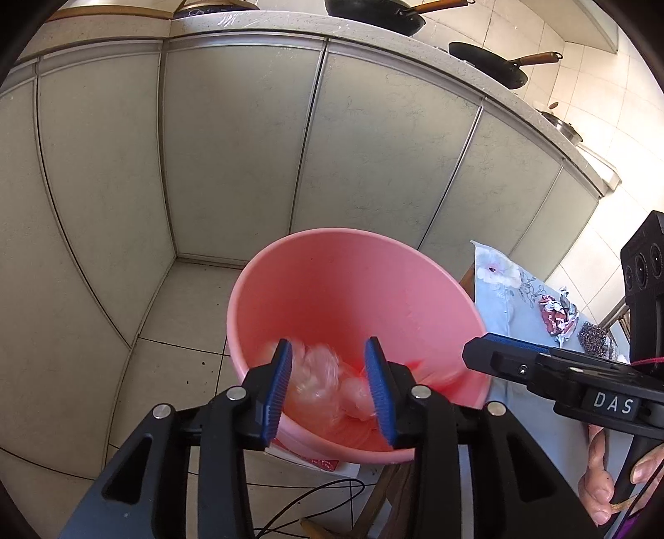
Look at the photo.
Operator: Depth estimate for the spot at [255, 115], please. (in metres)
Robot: Its depth is about 0.475 metres.
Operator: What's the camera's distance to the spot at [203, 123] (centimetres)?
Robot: Estimated at 46.9 centimetres.
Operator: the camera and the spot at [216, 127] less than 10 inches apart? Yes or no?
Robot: no
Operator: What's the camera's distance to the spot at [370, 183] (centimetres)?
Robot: It's about 61.8 centimetres away.
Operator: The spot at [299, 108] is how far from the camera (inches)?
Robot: Approximately 18.6 inches.
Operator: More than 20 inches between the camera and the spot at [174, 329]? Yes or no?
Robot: yes
